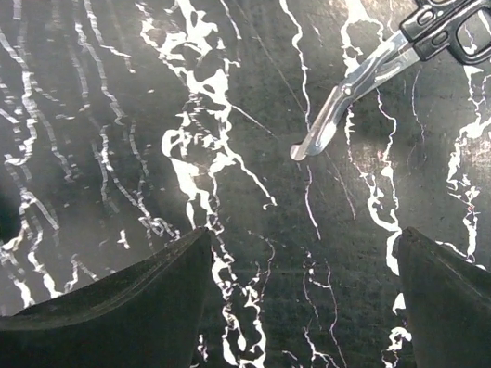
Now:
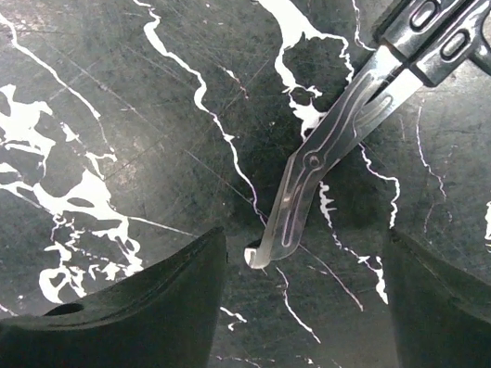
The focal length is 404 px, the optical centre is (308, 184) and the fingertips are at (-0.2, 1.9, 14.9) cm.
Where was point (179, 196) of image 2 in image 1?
[265, 99]
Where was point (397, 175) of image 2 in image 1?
[396, 117]
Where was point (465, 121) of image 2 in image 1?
[443, 91]
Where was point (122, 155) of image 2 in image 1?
[243, 64]
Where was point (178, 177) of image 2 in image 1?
[269, 86]
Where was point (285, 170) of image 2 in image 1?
[330, 94]
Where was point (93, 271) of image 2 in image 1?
[197, 138]
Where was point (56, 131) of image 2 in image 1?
[214, 41]
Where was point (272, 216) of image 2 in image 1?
[314, 124]
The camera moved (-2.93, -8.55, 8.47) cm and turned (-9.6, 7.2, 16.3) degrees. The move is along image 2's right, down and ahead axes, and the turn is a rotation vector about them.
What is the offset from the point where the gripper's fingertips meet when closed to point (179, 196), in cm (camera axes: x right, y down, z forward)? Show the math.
Same point in image 1: (265, 99)
Lens distortion: small
Without the rotation = (265, 99) rotated by (9.6, -7.2, -16.3) degrees = (176, 47)
Disparity in y = 47 - 196 = -149 px
Pixels from centre = 47 - 184 = -137 px
Depth = (focal length * move down - pixels from centre * move ahead) / disparity = (404 * (-8.55) - (-137) * 8.47) / (-149) = (-3454.2 - (-1160.39)) / (-149) = -2293.81 / (-149) = 15.4 cm
Right of the camera = (x - centre x) * depth / focal length = (179 - 308) * 15.4 / 404 = -4.9 cm
Down from the camera = (y - centre y) * depth / focal length = (196 - 184) * 15.4 / 404 = 0.5 cm
From the fingertips = (right, down, depth) - fingertips = (-4.9, 0.5, 15.4) - (-0.2, 1.9, 14.9) = (-4.7, -1.4, 0.5) cm
Would the fingertips close on that exact spot? maybe
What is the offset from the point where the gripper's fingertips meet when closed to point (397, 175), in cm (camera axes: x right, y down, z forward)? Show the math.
Same point in image 1: (396, 117)
Lens distortion: small
Without the rotation = (396, 117) rotated by (9.6, -7.2, -16.3) degrees = (315, 31)
Disparity in y = 31 - 175 = -144 px
Pixels from centre = 31 - 184 = -153 px
Depth = (focal length * move down - pixels from centre * move ahead) / disparity = (404 * (-8.55) - (-153) * 8.47) / (-144) = (-3454.2 - (-1295.91)) / (-144) = -2158.29 / (-144) = 15.0 cm
Right of the camera = (x - centre x) * depth / focal length = (397 - 308) * 15.0 / 404 = 3.3 cm
Down from the camera = (y - centre y) * depth / focal length = (175 - 184) * 15.0 / 404 = -0.3 cm
From the fingertips = (right, down, depth) - fingertips = (3.3, -0.3, 15.0) - (-0.2, 1.9, 14.9) = (3.5, -2.2, 0.1) cm
Would the fingertips close on that exact spot? no
